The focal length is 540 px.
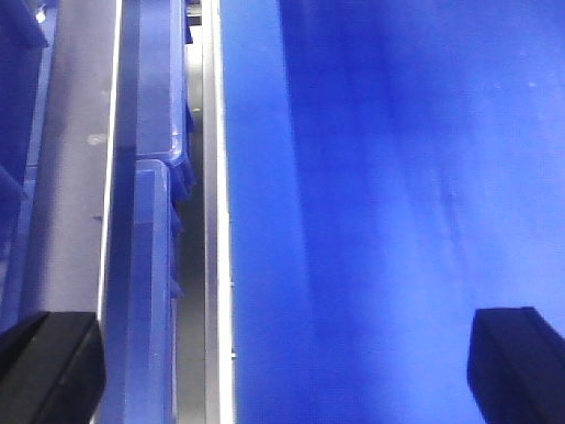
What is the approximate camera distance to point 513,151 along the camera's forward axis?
29.7cm

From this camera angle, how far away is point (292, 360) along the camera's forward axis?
0.506ft

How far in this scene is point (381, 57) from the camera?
0.319m

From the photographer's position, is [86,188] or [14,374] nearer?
[14,374]

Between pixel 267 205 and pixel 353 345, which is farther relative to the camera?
pixel 353 345

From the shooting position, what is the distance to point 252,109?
0.172 meters

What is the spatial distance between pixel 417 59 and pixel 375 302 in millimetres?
147

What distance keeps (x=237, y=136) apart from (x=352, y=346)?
0.136 meters

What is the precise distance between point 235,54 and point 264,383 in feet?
0.335

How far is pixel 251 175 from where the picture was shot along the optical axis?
0.170 meters

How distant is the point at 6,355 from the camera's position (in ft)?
0.311

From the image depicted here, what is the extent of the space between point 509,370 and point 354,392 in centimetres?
17.2

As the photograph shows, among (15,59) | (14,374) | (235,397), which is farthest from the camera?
(15,59)

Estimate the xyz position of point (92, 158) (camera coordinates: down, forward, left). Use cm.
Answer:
(-2.6, 25.7, 9.1)

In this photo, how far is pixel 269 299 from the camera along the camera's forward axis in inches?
6.32

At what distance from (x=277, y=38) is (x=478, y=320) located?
0.111m

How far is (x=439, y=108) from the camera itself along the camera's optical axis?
0.306 meters

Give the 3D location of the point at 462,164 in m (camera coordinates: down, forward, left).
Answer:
(-0.026, 0.294, -0.098)

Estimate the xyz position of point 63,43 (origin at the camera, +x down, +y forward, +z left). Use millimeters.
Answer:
(-91, 289, 119)

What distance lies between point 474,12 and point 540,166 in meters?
0.105

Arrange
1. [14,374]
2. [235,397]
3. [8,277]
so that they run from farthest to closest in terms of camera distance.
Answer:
[8,277] > [235,397] > [14,374]

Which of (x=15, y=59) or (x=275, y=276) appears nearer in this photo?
(x=275, y=276)

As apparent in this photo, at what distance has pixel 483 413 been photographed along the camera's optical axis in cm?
10.8
